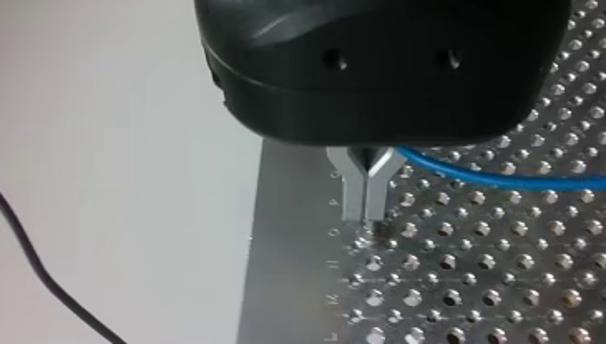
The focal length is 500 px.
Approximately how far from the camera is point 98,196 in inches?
13.08

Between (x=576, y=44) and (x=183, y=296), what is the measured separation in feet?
1.01

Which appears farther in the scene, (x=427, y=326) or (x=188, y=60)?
(x=188, y=60)

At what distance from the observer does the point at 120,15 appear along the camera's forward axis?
44.4 cm

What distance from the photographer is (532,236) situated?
272mm

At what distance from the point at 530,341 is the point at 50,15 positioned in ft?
1.47

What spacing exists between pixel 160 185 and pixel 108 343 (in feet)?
0.33

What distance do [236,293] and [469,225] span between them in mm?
136

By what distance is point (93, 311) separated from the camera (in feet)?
0.94

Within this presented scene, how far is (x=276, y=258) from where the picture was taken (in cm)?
28.7

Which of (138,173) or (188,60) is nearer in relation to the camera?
(138,173)

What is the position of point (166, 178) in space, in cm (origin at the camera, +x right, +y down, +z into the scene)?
(-8.8, 0.4, 33.3)

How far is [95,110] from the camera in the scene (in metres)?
0.38

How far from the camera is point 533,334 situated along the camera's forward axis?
24.8cm

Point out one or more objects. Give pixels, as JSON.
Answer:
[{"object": "blue cable", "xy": [537, 183]}]

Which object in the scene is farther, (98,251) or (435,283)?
(98,251)

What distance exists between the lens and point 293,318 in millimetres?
266

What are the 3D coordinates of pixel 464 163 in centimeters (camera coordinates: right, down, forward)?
(9.8, -0.5, 30.4)
